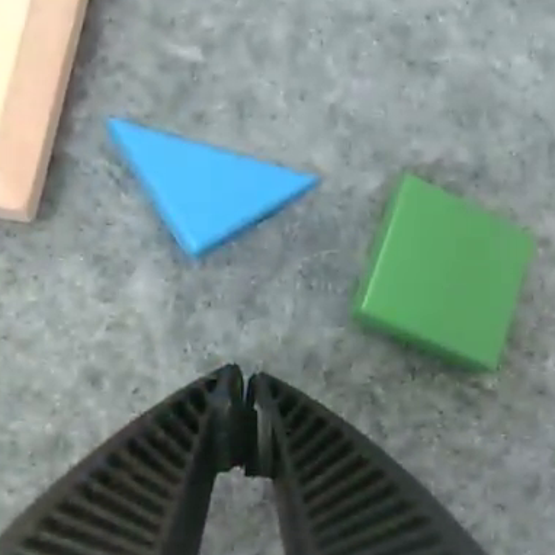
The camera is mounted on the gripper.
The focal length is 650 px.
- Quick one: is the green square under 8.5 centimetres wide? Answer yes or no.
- Yes
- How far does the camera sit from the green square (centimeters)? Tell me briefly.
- Close to 15.2 centimetres.
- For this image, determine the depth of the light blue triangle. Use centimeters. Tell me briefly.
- 14.4 centimetres, roughly.
